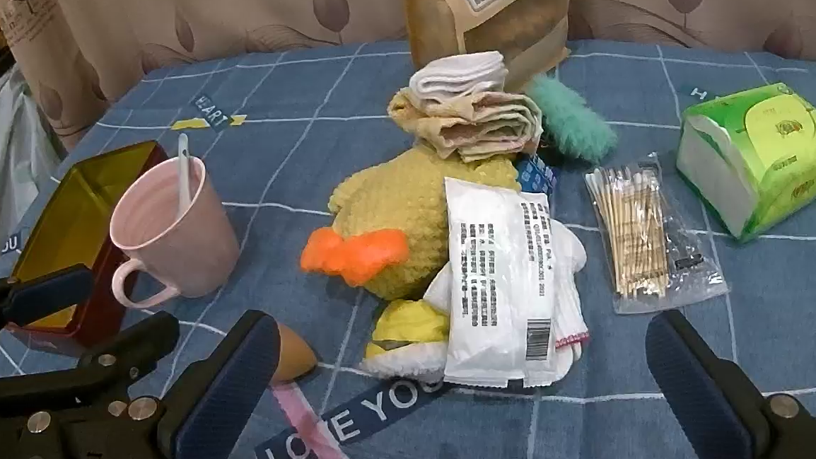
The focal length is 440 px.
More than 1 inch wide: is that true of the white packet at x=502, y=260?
Yep.

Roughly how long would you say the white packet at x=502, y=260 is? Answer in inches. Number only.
4.1

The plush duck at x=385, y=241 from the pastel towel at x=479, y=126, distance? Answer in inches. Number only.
3.6

